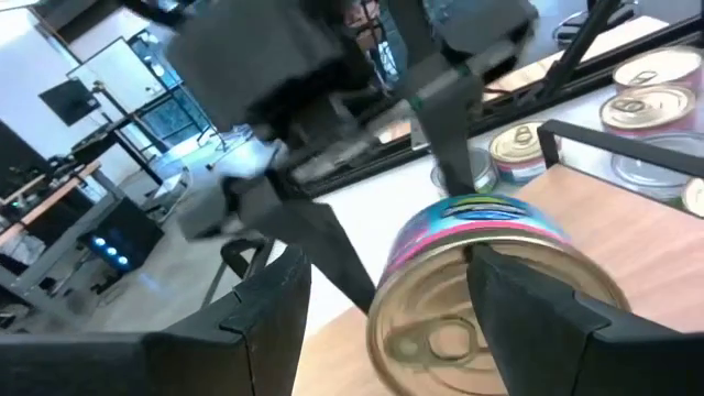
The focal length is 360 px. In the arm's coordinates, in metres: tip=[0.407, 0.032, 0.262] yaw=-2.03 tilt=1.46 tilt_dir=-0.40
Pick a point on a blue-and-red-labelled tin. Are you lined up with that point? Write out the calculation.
Blue-and-red-labelled tin: at (426, 342)
Spot straight below the gripper: (410, 301)
Error right in the picture ≈ -0.002 m
Error up in the picture ≈ -0.001 m
Picture right, in the arm's axes = (cos(yaw), sin(yaw)) = (cos(-2.03), sin(-2.03)) = (-0.443, -0.896)
Picture up, in the arm's axes = (-sin(yaw), cos(yaw)) = (0.896, -0.443)
Move = error right × picture right + error up × picture up = -0.002 × (-0.443, -0.896) + (-0.001) × (0.896, -0.443) = (0.000, 0.002) m
Goal = tip + move = (0.407, 0.032) + (0.000, 0.002) = (0.407, 0.034) m
Distance to move = √(0.000² + 0.002²) = 0.002 m
Lined up (within 0.02 m)? 0.002 < 0.02, so yes
